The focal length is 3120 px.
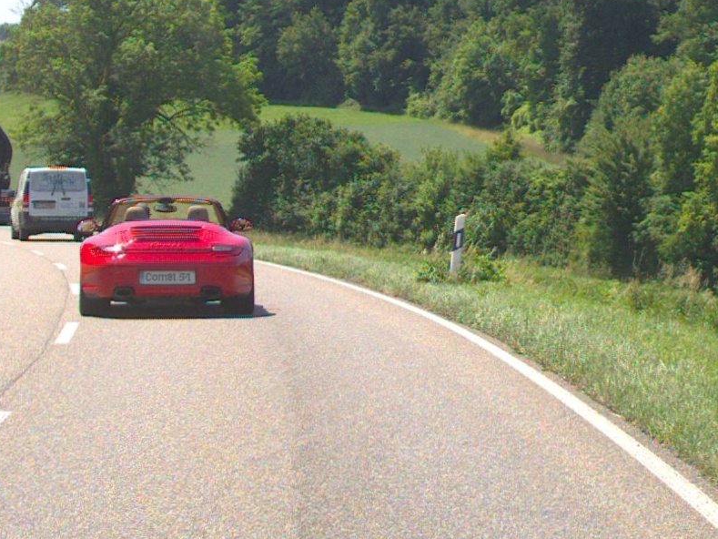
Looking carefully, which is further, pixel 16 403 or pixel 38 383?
pixel 38 383

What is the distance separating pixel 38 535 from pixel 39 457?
350cm

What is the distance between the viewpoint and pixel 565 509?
14026 millimetres

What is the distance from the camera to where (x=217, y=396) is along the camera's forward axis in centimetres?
2103

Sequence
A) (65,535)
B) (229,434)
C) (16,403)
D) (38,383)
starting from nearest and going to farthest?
(65,535), (229,434), (16,403), (38,383)

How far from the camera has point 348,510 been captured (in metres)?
13.9

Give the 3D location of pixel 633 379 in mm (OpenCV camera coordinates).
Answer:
(1866, 741, 21194)

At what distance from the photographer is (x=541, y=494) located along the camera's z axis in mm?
14782

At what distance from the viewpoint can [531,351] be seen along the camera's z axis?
25856 mm

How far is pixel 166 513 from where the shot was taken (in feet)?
45.3

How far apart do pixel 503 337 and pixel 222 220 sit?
5012 mm

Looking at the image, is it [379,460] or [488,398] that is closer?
[379,460]

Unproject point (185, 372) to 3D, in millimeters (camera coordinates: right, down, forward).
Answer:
(-1295, 765, 23284)

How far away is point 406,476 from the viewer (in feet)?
50.9

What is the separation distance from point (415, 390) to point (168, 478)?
6042mm

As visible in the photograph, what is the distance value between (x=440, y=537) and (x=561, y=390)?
8341 mm

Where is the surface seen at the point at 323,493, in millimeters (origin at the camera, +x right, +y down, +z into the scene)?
(-168, 1038, 14631)

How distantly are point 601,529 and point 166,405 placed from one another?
7204 millimetres

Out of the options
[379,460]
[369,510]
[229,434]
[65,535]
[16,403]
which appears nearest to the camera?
[65,535]

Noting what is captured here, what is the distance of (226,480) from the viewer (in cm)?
1534

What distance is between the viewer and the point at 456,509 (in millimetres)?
13976

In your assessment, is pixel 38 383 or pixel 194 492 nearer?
pixel 194 492

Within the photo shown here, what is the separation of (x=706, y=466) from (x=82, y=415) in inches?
189
